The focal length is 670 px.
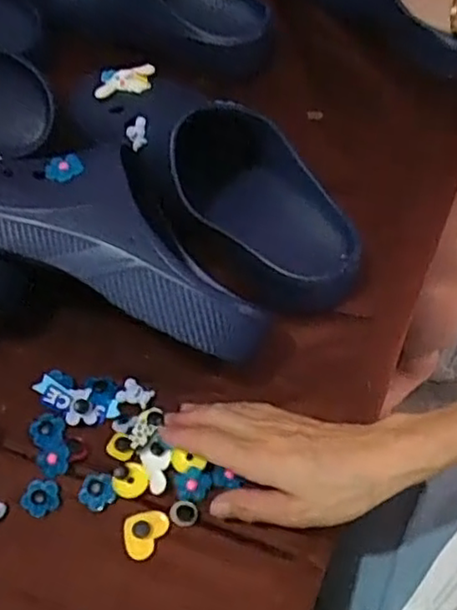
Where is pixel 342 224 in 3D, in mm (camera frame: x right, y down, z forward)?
(91, -63, 532)

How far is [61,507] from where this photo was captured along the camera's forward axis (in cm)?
46.2

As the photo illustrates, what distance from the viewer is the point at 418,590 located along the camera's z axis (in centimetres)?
49.7

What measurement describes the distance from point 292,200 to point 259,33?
0.717 feet

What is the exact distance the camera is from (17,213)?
1.512 ft

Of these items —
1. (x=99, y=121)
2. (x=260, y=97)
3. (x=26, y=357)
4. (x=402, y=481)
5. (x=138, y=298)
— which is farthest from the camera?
(x=260, y=97)

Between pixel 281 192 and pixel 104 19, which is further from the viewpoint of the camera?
pixel 104 19

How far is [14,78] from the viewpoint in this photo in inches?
23.41

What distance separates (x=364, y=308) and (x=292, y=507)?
18.9 cm

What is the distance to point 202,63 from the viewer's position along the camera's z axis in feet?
2.19

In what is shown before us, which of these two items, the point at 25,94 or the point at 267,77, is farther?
the point at 267,77

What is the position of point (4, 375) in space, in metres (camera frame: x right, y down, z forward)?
(-0.173, 0.056, 0.532)

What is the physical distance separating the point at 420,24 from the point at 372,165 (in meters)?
0.16

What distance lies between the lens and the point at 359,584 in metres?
0.52

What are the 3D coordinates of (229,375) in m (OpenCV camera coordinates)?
(0.001, 0.054, 0.510)

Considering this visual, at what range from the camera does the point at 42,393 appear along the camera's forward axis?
493mm

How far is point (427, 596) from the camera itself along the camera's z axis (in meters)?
0.49

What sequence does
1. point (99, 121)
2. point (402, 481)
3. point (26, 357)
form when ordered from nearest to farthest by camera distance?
1. point (402, 481)
2. point (26, 357)
3. point (99, 121)

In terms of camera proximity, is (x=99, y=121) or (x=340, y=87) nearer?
(x=99, y=121)

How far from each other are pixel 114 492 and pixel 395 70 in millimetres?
505

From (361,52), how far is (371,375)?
1.223 ft

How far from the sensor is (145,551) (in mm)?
438

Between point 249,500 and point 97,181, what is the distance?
0.24 meters
